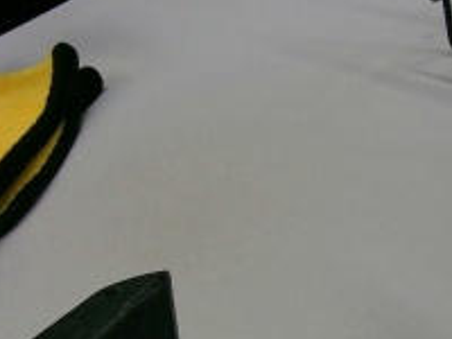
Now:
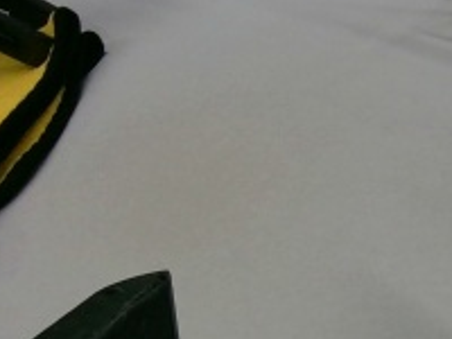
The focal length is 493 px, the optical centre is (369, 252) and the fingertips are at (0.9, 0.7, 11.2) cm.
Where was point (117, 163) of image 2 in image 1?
[114, 192]
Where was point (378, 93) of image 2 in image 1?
[363, 125]
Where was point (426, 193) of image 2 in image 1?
[405, 218]
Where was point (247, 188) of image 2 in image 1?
[238, 215]
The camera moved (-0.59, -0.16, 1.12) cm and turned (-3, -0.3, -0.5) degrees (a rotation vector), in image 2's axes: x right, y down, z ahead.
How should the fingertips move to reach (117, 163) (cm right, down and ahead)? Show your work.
Match in image 1: (114, 192)
Lens distortion: small
With the camera's turn undone = (114, 192) rotated by (3, 0.3, 0.5) degrees = (116, 164)
Parallax in x = 116 - 117 = -1 px, too small to triangulate
Depth ~ 25.7 cm
Right of the camera ~ -13.3 cm
Down from the camera ~ -4.7 cm
From the fingertips = (right, down, depth) - fingertips = (-13.3, -4.7, 25.7) - (0.9, 0.7, 11.2) = (-14.2, -5.4, 14.5) cm
Is that point where the fingertips would close? no
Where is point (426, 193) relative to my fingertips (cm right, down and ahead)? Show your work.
Match in image 1: (405, 218)
Lens distortion: small
With the camera's turn undone = (405, 218) rotated by (3, 0.3, 0.5) degrees = (408, 192)
Parallax in x = 408 - 426 = -18 px
Pixels from centre = 408 - 369 = 39 px
Depth = (focal length * move right - pixels from centre * move ahead) / parallax = (493 * (-0.59) - 39 * 1.12) / (-18) = (-290.87 - 43.68) / (-18) = -334.55 / (-18) = 18.6 cm
Right of the camera = (x - centre x) * depth / focal length = (426 - 369) * 18.6 / 493 = 2.2 cm
Down from the camera = (y - centre y) * depth / focal length = (193 - 252) * 18.6 / 493 = -2.2 cm
From the fingertips = (right, down, depth) - fingertips = (2.2, -2.2, 18.6) - (0.9, 0.7, 11.2) = (1.3, -2.9, 7.4) cm
Is that point where the fingertips would close? no
